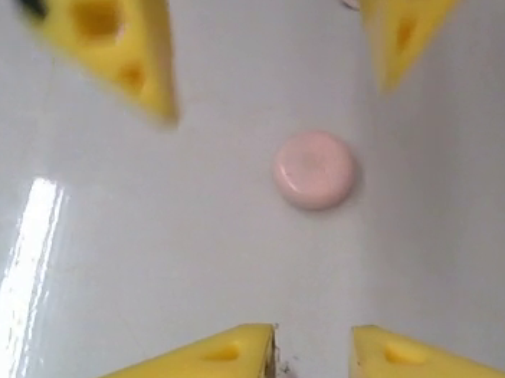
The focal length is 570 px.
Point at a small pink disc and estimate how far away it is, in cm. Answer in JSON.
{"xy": [315, 167], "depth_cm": 32.9}
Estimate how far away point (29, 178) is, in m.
0.330
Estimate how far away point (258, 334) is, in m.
0.086
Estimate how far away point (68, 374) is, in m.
0.280
